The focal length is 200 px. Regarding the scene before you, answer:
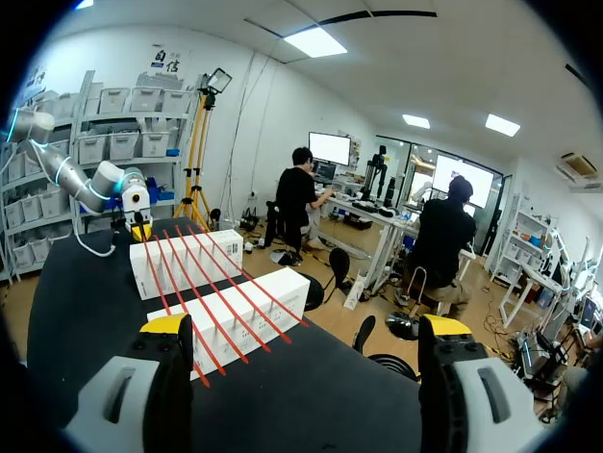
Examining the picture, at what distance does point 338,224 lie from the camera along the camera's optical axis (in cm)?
388.7

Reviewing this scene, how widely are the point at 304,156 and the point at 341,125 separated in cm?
287.2

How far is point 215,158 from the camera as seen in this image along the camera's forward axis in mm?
2368

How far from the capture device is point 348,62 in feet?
6.917

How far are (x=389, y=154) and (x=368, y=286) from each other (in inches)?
189.24

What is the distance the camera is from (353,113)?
13.961 feet

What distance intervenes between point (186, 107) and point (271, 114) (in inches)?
59.78

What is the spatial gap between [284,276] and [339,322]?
4.277 feet

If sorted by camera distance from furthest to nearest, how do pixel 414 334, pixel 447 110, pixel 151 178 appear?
pixel 447 110 > pixel 151 178 > pixel 414 334

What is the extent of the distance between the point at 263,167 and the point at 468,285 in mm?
3003

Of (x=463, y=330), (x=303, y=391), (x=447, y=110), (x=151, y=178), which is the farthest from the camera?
(x=447, y=110)

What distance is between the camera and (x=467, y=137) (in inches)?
115.52

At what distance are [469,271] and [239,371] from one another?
4121 millimetres

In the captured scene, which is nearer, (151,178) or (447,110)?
(151,178)

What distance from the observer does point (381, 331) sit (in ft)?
4.513

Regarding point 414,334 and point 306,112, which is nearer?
point 414,334

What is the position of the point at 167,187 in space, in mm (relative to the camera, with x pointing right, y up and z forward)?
(-1504, 449, 1894)

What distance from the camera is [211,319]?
23.0 centimetres

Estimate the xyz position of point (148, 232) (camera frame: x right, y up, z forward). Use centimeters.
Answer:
(-38.7, -1.2, 40.7)

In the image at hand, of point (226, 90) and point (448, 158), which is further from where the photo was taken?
point (226, 90)

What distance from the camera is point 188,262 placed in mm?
391

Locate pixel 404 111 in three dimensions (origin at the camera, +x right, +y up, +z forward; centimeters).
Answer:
(212.7, 242.7, 333.6)

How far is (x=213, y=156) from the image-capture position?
233.1 centimetres
